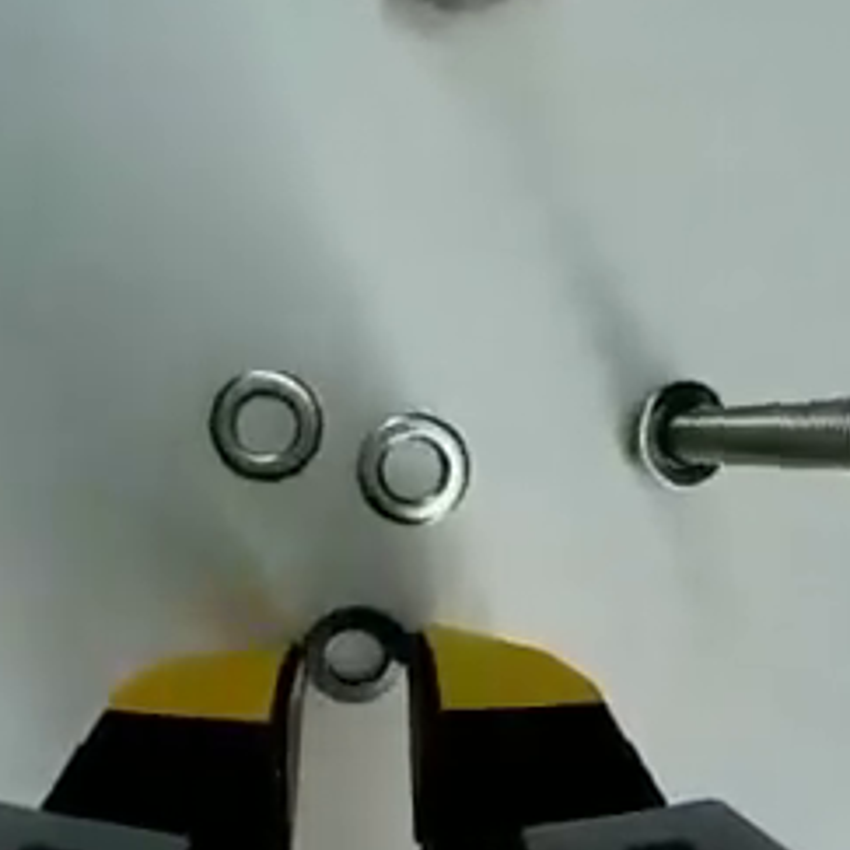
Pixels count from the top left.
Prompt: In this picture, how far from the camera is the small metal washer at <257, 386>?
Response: Roughly 12.9cm.

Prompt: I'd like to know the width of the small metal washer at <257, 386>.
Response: Roughly 1.9cm.

